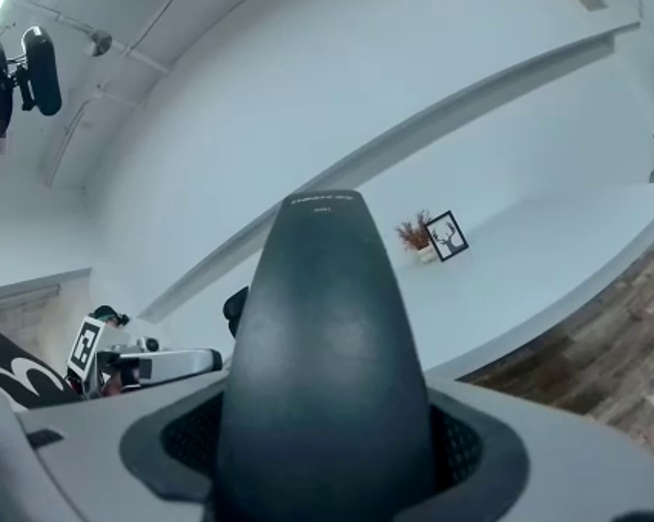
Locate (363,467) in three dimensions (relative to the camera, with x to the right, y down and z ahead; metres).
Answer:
(0.011, 0.062, 0.055)

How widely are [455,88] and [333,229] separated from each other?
1446 mm

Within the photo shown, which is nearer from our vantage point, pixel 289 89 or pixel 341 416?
pixel 341 416

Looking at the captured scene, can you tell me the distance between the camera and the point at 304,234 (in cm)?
11.4

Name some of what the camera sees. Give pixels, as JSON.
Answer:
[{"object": "handset", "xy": [326, 364]}]

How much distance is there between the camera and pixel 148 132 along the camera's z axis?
146.4 centimetres

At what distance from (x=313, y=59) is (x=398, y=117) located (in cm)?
63.5

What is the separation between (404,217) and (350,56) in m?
1.008

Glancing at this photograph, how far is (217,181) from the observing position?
138.8cm

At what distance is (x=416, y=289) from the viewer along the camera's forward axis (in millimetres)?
907

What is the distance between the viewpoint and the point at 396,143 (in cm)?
124.7

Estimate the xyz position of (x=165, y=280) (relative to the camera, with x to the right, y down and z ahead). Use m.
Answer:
(-1.298, 0.152, 1.642)

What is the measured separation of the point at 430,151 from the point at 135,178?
2.225 meters

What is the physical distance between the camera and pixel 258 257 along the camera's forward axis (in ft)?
5.207

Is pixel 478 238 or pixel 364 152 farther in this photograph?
pixel 364 152

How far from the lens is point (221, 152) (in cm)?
134.8

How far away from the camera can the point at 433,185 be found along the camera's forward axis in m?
1.241
